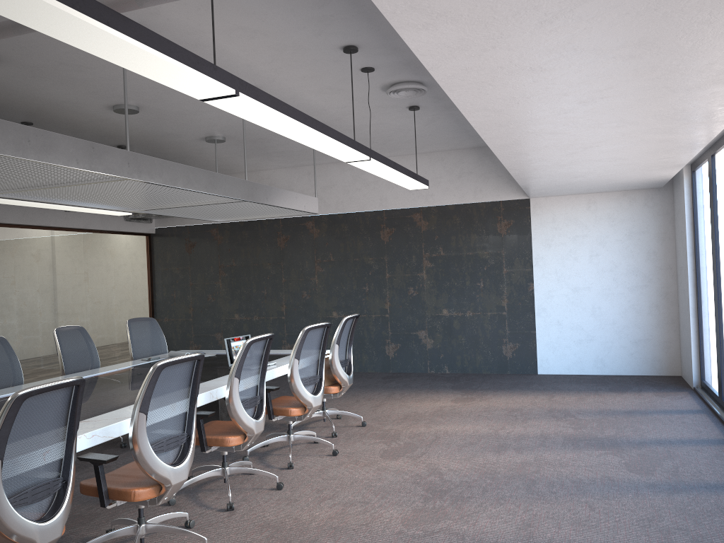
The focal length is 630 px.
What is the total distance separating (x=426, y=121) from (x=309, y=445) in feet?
13.2

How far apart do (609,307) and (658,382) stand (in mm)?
1203

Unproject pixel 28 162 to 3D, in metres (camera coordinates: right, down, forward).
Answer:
(-1.98, -0.65, 3.72)

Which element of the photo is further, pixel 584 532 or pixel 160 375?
pixel 584 532

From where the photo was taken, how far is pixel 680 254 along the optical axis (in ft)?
26.3

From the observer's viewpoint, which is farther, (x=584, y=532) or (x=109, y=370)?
(x=109, y=370)

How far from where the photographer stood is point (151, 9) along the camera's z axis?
13.4ft

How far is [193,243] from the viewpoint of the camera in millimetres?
10945

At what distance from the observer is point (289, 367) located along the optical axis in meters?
5.21

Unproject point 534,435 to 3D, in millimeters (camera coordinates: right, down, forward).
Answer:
(1587, 1516, 5781)

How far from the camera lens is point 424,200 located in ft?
31.4

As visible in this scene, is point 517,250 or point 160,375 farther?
point 517,250

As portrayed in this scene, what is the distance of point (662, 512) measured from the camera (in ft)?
12.8

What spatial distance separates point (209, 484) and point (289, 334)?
557 centimetres

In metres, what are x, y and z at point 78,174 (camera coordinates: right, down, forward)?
(-1.91, -0.65, 4.22)

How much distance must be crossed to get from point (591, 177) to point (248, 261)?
18.9ft

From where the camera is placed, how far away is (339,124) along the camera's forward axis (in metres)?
7.45

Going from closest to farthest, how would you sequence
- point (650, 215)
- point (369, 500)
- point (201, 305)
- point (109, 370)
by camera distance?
point (369, 500) → point (109, 370) → point (650, 215) → point (201, 305)

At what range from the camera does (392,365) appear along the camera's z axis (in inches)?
385

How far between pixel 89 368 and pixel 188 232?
4869 mm

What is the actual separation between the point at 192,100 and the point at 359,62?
189cm

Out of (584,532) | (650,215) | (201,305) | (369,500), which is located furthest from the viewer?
(201,305)

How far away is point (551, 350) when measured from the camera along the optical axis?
8.98m
